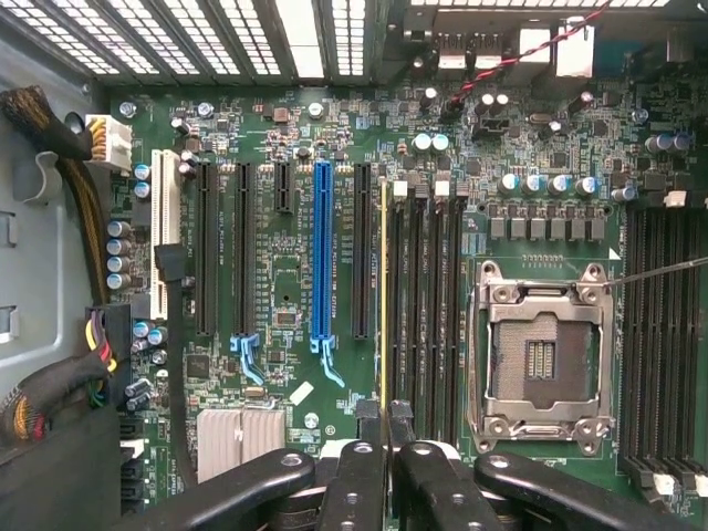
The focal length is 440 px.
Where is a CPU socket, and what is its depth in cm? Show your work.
Location: (539, 384)
Opposite edges: (540, 439), (543, 281)
Span in the image = sqrt((543 - 540)^2 + (439 - 281)^2) = 158 px
Real span: about 8.4 cm
Depth = focal length * real span / span in the image = 440 * 8.4 / 158 = 23.4 cm
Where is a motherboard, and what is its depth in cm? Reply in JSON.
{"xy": [468, 257], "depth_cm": 23.1}
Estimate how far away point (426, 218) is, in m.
0.229
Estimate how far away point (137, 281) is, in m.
0.234
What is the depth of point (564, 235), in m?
0.227
